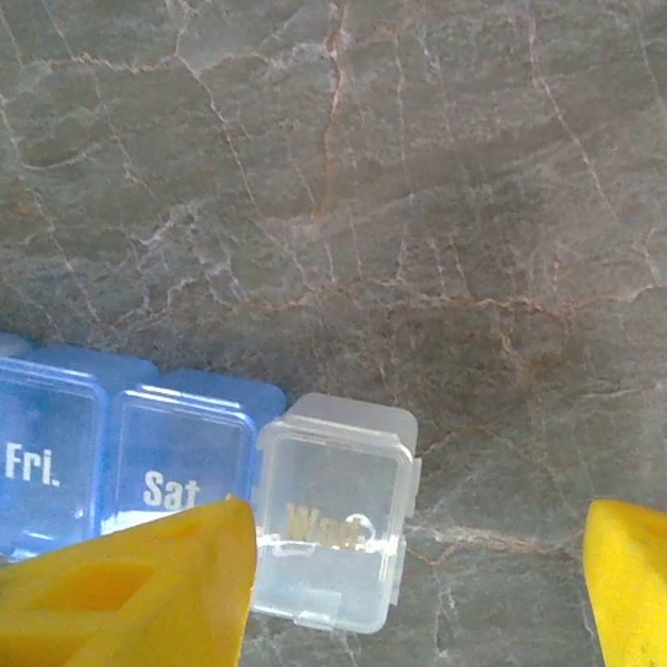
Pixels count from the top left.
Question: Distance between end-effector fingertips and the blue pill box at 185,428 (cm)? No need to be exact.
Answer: 5 cm

